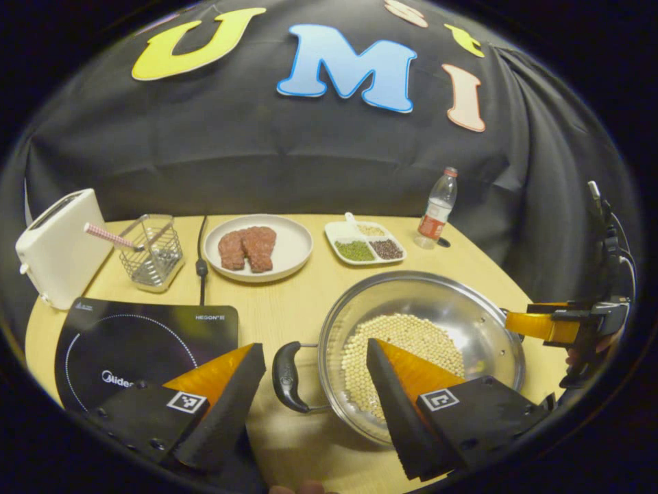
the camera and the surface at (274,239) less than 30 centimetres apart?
No.
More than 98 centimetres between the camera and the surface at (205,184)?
No.
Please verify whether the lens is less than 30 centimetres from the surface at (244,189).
No.
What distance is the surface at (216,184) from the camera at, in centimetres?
47.9 centimetres from the camera.
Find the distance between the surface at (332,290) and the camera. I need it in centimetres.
I'd estimate 36.6 centimetres.
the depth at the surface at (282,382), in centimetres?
14.7 centimetres, roughly.
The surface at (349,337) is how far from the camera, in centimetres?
Approximately 25.9 centimetres.
